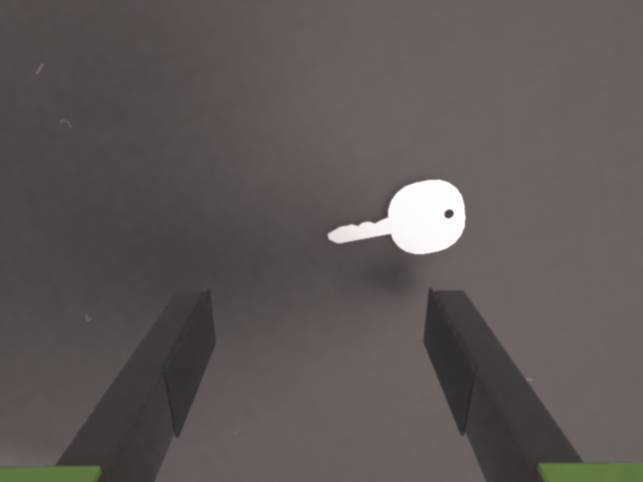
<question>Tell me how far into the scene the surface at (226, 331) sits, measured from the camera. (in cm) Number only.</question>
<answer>16.7</answer>
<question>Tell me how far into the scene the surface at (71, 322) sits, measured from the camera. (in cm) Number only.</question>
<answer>16.7</answer>
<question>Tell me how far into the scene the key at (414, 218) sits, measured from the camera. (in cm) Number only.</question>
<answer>14.6</answer>
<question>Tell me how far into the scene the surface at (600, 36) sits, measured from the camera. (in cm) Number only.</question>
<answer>12.8</answer>
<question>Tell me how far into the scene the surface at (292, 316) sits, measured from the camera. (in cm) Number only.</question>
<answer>16.4</answer>
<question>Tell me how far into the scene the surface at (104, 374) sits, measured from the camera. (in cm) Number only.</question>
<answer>17.5</answer>
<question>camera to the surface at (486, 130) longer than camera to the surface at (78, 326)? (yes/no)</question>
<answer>no</answer>
